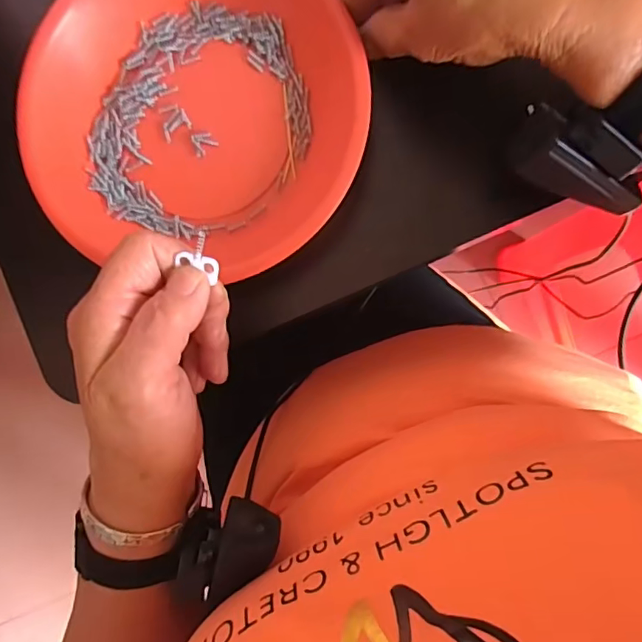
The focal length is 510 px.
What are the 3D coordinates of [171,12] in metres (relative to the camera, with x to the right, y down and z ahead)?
(-0.089, -0.180, 0.330)

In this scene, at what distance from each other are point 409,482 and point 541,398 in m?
0.12

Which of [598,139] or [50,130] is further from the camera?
[50,130]

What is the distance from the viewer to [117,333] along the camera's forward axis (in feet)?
0.68

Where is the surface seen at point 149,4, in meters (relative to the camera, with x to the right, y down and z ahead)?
(-0.101, -0.183, 0.328)

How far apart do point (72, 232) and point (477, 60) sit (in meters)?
0.23

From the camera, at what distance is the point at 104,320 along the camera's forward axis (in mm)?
207

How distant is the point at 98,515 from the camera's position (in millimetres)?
224

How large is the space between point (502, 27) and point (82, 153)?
0.785ft

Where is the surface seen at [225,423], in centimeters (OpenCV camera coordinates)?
(-8.8, 9.7, 46.6)

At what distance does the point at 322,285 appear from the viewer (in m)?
0.34

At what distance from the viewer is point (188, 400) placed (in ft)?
0.70

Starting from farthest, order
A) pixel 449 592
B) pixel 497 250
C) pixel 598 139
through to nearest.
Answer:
pixel 497 250, pixel 598 139, pixel 449 592

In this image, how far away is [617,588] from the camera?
156 mm

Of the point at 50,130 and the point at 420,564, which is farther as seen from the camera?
the point at 50,130

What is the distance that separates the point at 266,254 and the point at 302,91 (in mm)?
102

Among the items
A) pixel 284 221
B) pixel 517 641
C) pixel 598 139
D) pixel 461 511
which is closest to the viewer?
pixel 517 641

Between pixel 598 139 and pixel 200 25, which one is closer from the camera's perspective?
pixel 598 139

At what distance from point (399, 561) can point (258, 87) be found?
0.901 ft

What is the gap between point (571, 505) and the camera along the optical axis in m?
0.18

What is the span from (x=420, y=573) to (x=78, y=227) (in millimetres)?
261

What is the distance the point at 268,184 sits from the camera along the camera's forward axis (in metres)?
0.32

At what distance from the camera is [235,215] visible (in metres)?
0.32
